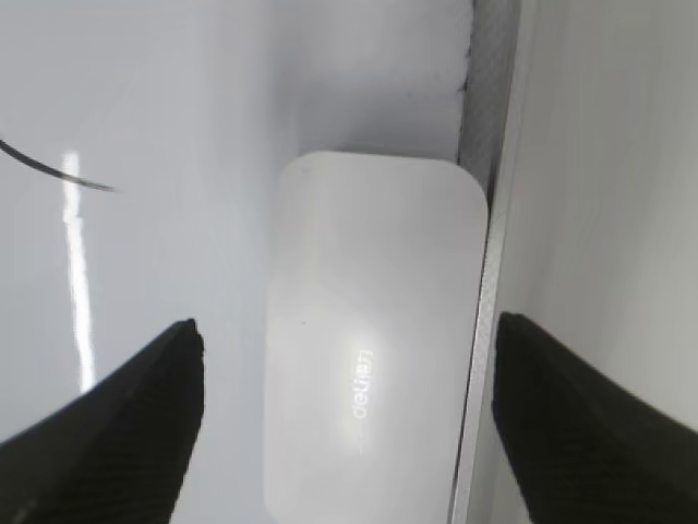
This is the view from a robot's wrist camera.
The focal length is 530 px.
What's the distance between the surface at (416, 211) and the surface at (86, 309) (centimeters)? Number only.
12.6
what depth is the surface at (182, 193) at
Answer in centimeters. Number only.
18.2
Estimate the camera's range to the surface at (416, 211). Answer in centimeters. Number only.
17.4
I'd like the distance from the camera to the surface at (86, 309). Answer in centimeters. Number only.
19.8
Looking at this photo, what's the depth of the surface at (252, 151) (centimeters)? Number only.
17.5
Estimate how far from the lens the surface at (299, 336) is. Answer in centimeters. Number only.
19.0
